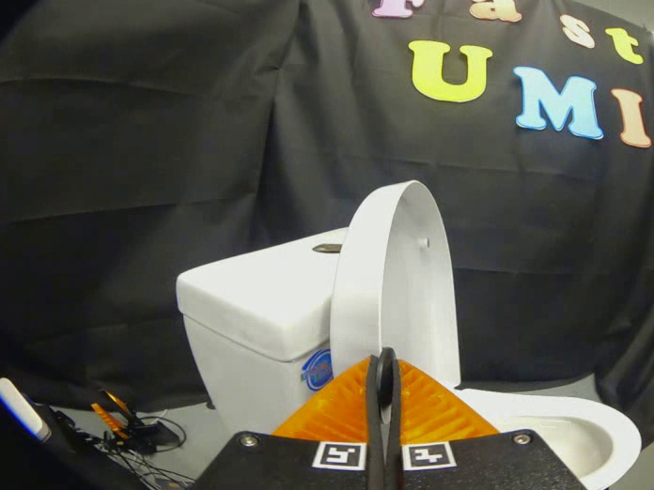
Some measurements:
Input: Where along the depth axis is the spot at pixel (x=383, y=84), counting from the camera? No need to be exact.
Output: 0.97 m
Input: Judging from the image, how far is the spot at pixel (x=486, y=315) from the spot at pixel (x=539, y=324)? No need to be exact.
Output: 0.22 m
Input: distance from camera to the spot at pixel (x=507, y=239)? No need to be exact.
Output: 0.88 m
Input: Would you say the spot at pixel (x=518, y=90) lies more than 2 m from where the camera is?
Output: no
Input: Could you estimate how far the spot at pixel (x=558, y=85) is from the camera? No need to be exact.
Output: 0.78 m
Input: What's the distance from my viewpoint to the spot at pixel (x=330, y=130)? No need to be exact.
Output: 1.01 m
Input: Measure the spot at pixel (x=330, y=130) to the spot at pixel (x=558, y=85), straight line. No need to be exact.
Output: 0.92 m
